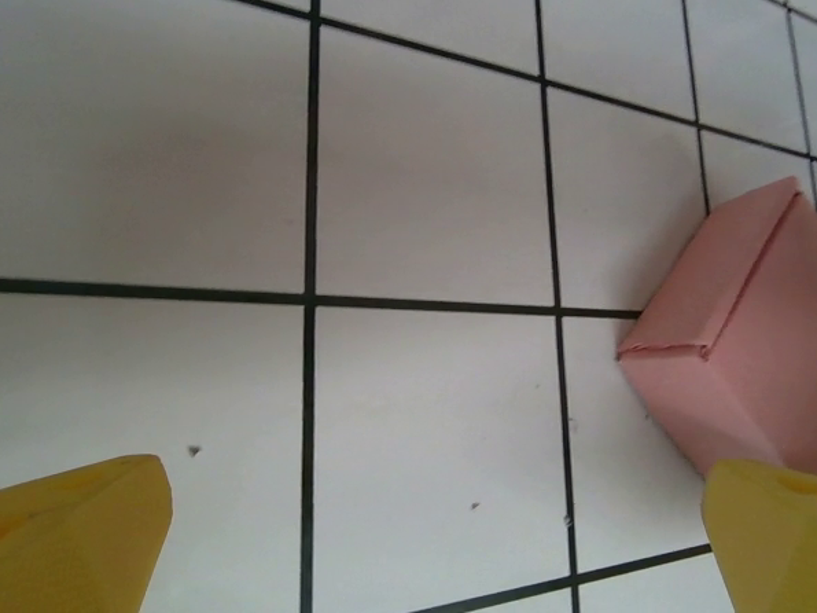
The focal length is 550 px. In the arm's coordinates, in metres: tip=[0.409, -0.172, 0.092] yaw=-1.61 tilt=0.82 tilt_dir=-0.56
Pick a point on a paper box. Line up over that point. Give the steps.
Paper box: pixel (747, 355)
Spot straight below the gripper: (307, 451)
Gap right in the picture ≈ 0.151 m
Gap up in the picture ≈ 0.032 m
Picture right, in the arm's axes = (cos(yaw), sin(yaw)) = (cos(-1.61), sin(-1.61)) = (-0.039, -0.999)
Picture up, in the arm's axes = (-sin(yaw), cos(yaw)) = (0.999, -0.039)
Move = gap right × picture right + gap up × picture up = 0.151 × (-0.039, -0.999) + 0.032 × (0.999, -0.039) = (0.026, -0.152) m
New position = tip + move = (0.409, -0.172) + (0.026, -0.152) = (0.435, -0.324) m
Length of the move = √(0.026² + (-0.152)²) = 0.154 m
Lined up already (within 0.02 m)? 0.154 ≥ 0.02, so no
